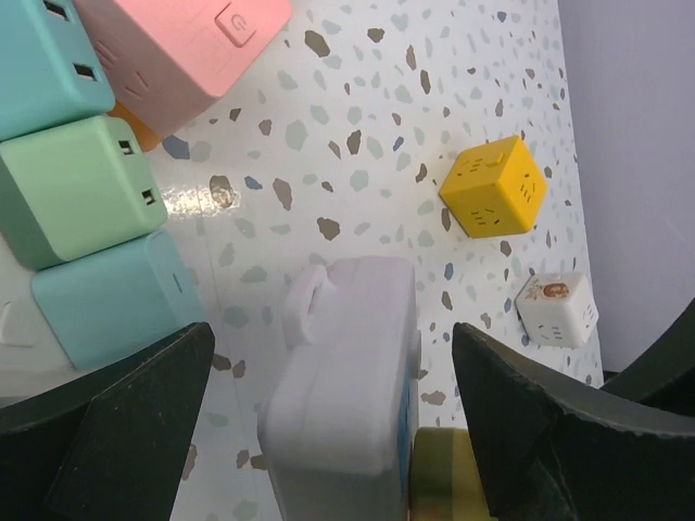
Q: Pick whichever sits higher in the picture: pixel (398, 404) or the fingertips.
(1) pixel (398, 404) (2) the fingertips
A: (2)
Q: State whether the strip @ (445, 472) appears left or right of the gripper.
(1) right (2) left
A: (1)
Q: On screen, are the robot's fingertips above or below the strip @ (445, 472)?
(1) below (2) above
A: (2)
